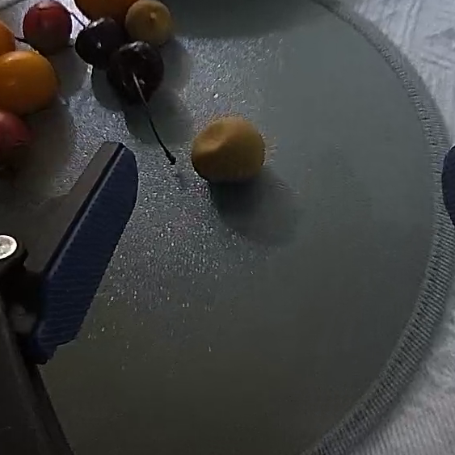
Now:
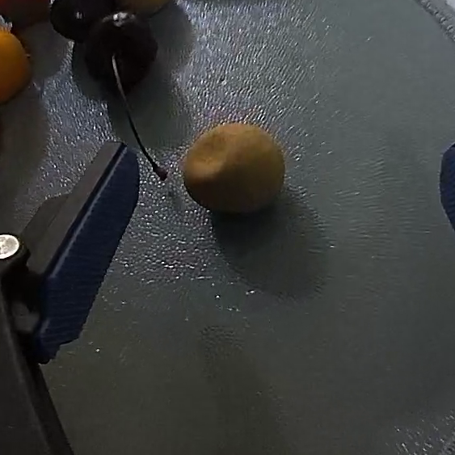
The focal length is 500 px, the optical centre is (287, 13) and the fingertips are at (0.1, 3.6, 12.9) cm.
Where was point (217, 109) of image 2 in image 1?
[212, 115]
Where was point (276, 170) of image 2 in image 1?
[260, 150]
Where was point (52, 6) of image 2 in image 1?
[76, 37]
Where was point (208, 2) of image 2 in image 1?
[200, 38]
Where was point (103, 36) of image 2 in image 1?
[122, 60]
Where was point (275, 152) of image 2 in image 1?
[260, 139]
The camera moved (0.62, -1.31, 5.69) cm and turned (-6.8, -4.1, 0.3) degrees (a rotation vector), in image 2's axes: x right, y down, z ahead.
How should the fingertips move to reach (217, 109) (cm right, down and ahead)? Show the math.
Same point in image 1: (212, 115)
Lens distortion: small
Corrected for the turn = (212, 115) rotated by (6.8, 4.1, -0.3) degrees = (250, 54)
Parallax in y = 54 - 109 = -55 px
Pixels from centre = 54 - 13 = 41 px
Depth = (focal length * move down - pixels from centre * move ahead) / parallax = (500 * (-1.31) - 41 * 5.69) / (-55) = (-655 - 233.29) / (-55) = -888.29 / (-55) = 16.2 cm
Right of the camera = (x - centre x) * depth / focal length = (217 - 287) * 16.2 / 500 = -2.3 cm
Down from the camera = (y - centre y) * depth / focal length = (109 - 13) * 16.2 / 500 = 3.1 cm
From the fingertips = (right, down, depth) - fingertips = (-2.3, 3.1, 16.2) - (0.1, 3.6, 12.9) = (-2.4, -0.5, 3.3) cm
Would the fingertips close on that exact spot? no
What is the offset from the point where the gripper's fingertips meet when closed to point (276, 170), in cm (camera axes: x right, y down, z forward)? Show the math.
Same point in image 1: (260, 150)
Lens distortion: small
Corrected for the turn = (260, 150) rotated by (6.8, 4.1, -0.3) degrees = (297, 88)
Parallax in y = 88 - 170 = -82 px
Pixels from centre = 88 - 13 = 75 px
Depth = (focal length * move down - pixels from centre * move ahead) / parallax = (500 * (-1.31) - 75 * 5.69) / (-82) = (-655 - 426.75) / (-82) = -1081.75 / (-82) = 13.2 cm
Right of the camera ≈ -0.3 cm
Down from the camera ≈ 4.3 cm
From the fingertips = (right, down, depth) - fingertips = (-0.3, 4.3, 13.2) - (0.1, 3.6, 12.9) = (-0.4, 0.7, 0.3) cm
Would the fingertips close on that exact spot? yes
